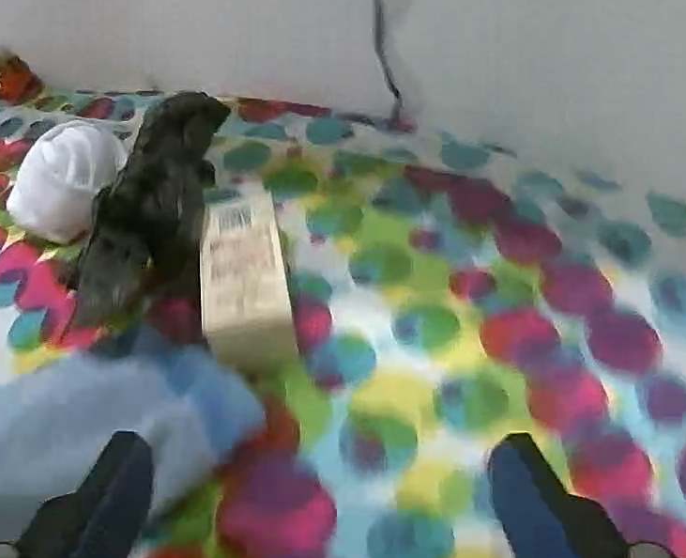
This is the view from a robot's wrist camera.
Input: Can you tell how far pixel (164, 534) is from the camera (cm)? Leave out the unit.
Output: 15.4
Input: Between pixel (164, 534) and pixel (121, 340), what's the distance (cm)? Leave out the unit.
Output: 6.3
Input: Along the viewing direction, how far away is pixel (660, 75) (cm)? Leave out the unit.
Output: 21.3
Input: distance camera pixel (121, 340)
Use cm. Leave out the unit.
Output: 17.6
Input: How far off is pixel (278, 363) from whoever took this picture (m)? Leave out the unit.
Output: 0.190
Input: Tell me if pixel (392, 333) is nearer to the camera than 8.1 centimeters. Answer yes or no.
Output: No.
